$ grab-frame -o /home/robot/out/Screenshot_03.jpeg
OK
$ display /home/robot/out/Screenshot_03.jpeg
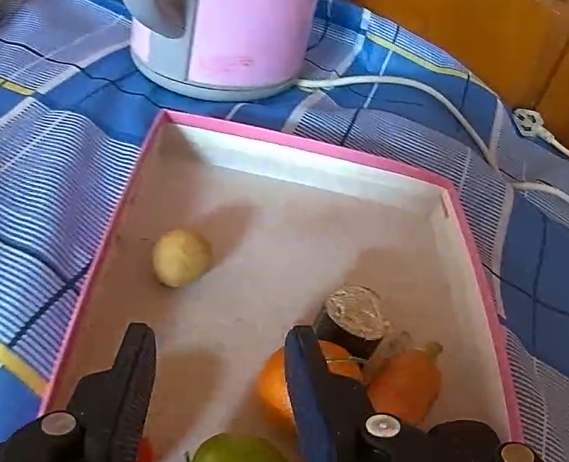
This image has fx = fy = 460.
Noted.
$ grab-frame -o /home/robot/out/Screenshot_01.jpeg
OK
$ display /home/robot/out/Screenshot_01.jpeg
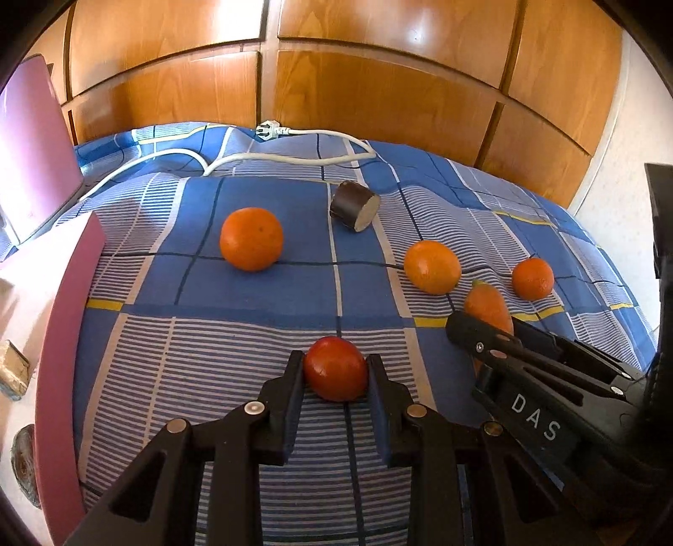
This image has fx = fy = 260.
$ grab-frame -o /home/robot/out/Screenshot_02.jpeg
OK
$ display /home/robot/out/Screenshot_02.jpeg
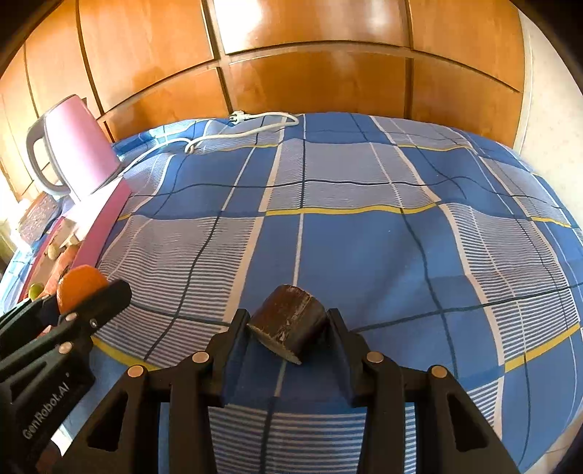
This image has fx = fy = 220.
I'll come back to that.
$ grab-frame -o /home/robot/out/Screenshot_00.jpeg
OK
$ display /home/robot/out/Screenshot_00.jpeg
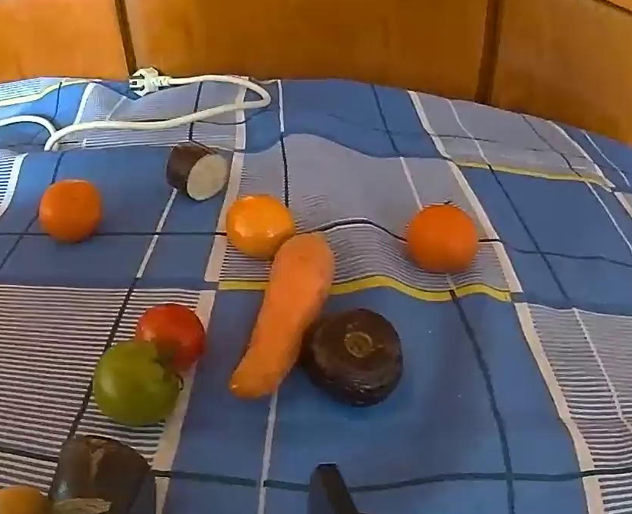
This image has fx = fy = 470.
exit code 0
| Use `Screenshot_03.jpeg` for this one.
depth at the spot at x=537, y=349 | 10.1 inches |
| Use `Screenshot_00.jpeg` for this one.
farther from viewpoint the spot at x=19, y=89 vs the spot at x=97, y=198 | The spot at x=19, y=89 |
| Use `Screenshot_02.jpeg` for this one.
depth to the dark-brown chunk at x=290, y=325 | 3.8 inches |
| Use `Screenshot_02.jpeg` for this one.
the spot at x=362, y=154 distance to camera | 10.2 inches |
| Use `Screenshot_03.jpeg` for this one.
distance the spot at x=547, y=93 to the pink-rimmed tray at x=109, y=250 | 19.5 inches |
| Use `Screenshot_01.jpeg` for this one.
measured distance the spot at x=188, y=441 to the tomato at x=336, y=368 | 2.5 inches |
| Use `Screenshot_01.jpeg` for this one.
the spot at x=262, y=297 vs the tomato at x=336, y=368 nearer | The tomato at x=336, y=368 |
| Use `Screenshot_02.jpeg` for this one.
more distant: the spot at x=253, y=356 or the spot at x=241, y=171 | The spot at x=241, y=171 |
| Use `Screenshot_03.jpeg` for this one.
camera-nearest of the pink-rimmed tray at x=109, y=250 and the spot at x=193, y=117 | The pink-rimmed tray at x=109, y=250 |
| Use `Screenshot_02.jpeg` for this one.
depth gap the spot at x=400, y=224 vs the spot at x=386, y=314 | 2.0 inches |
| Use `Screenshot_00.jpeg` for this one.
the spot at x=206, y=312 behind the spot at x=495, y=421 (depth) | 1.7 inches |
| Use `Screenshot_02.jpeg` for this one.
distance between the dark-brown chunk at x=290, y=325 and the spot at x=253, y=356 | 1.5 inches |
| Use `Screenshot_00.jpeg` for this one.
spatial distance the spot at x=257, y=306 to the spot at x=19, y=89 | 17.3 inches |
